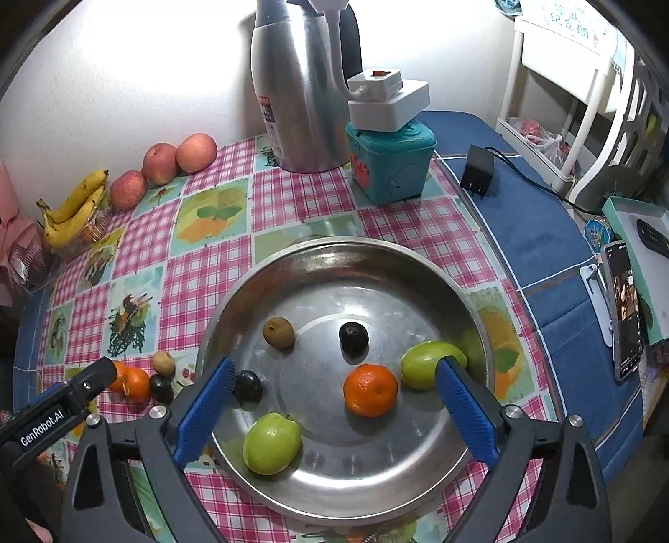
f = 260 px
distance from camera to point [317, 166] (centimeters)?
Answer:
31.8
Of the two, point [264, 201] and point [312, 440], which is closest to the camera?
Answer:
point [312, 440]
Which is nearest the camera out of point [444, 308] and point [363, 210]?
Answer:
point [444, 308]
